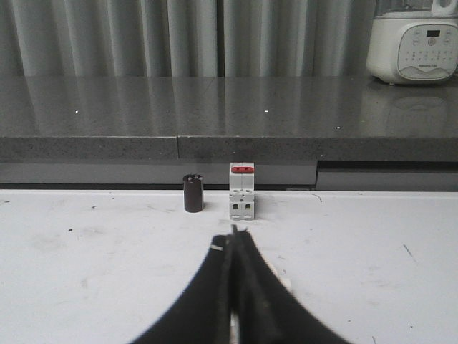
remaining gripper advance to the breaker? 36.4 cm
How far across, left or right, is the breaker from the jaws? right by 1.6 cm
